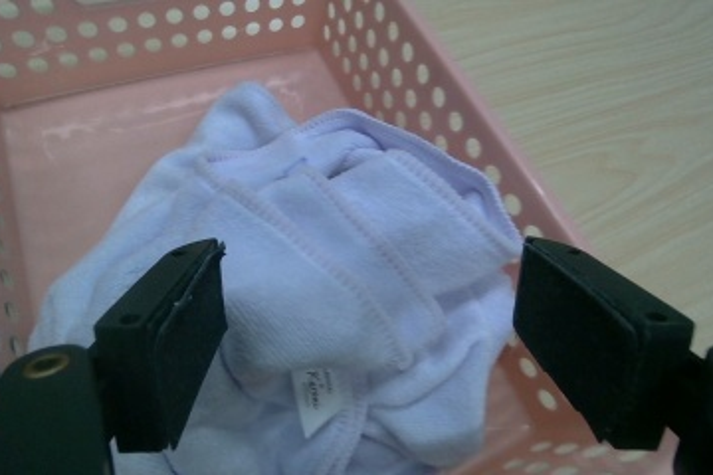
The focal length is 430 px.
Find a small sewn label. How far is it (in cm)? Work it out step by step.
Pixel: (315, 394)
Opposite edges: (298, 404), (349, 394)
Size in pixels = sqrt((349 - 298)^2 + (404 - 394)^2) = 52 px
Physical size ≈ 1.8 cm
Depth = focal length * physical size / size in pixels = 430 * 1.8 / 52 = 14.9 cm
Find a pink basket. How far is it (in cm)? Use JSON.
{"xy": [18, 169], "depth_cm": 22.2}
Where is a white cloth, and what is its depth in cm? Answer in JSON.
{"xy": [325, 258], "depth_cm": 13.6}
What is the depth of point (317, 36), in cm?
28.3
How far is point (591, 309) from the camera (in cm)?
7.4
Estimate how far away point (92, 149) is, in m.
0.234
